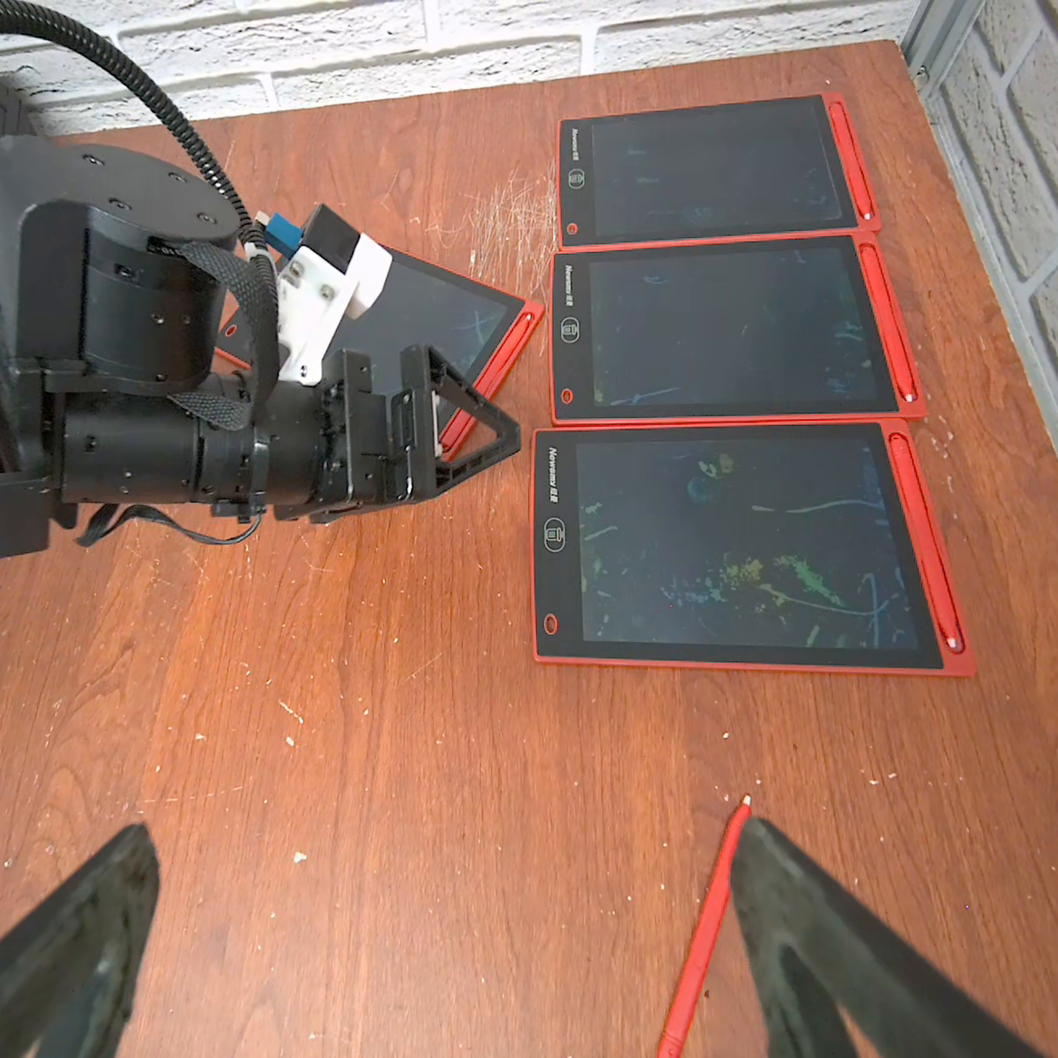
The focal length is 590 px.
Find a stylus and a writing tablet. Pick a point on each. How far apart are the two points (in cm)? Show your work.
Stylus: at (908, 475), depth ≈ 34.9 cm
Writing tablet: at (743, 332), depth ≈ 40.2 cm
Difference in the image plane ≈ 11.8 cm
Depth difference = 40.2 - 34.9 = 5.3 cm
Total distance = sqrt(difference in the image plane^2 + depth difference^2) = sqrt(11.8^2 + 5.3^2) = 12.9 cm
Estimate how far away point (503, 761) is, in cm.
31.7
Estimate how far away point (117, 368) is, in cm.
19.0
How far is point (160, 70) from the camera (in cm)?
55.7
